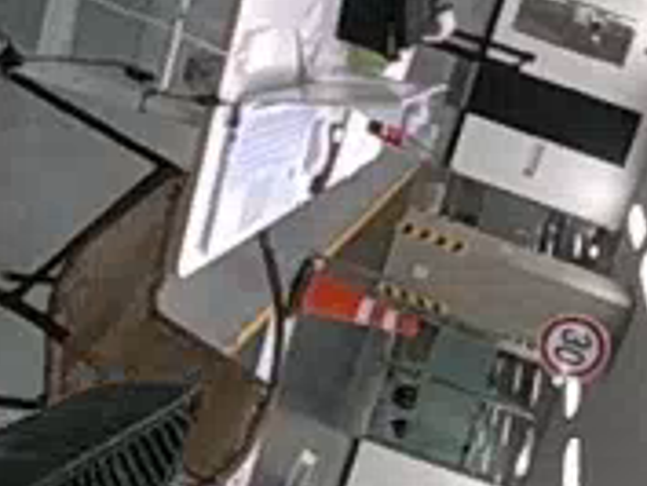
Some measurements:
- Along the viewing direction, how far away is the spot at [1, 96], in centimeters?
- The camera is 185.2 centimeters from the spot at [1, 96].
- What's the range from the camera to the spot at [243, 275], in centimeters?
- Close to 429.5 centimeters.
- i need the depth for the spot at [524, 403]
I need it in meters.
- It's 9.985 meters away.
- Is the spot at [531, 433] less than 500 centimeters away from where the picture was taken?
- no
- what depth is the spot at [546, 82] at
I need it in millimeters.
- I'd say 8968 millimeters.
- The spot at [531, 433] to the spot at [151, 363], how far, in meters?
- About 8.950 meters.
